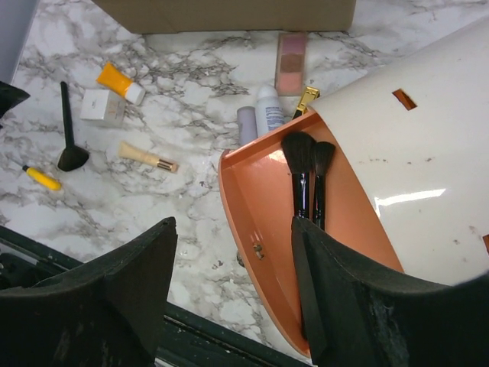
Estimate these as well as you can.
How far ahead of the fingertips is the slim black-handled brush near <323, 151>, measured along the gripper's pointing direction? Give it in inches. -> 4.7
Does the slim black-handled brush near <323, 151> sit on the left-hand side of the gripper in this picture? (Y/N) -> N.
